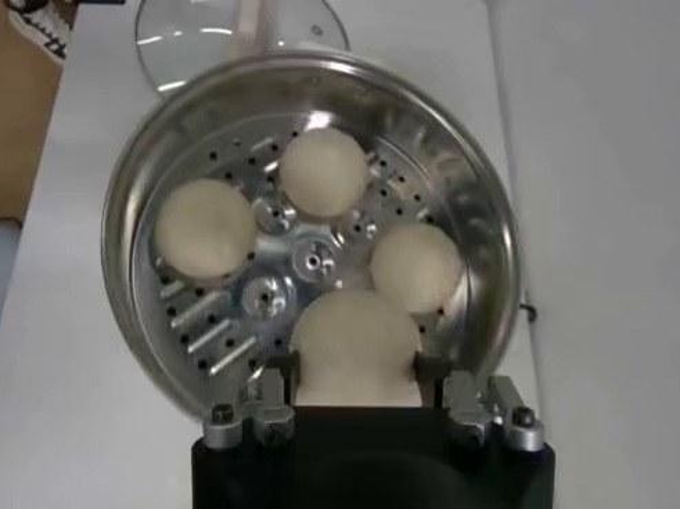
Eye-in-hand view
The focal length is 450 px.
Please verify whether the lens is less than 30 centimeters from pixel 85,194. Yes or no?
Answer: No
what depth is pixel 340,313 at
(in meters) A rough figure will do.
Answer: That's 0.24 meters.
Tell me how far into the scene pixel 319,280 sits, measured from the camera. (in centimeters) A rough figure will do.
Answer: Roughly 37 centimeters.
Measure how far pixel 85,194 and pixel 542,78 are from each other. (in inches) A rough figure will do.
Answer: About 23 inches, straight-line.
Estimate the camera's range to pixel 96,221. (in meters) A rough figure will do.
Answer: That's 0.49 meters.
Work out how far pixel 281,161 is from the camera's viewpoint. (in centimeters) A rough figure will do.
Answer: It's about 38 centimeters away.
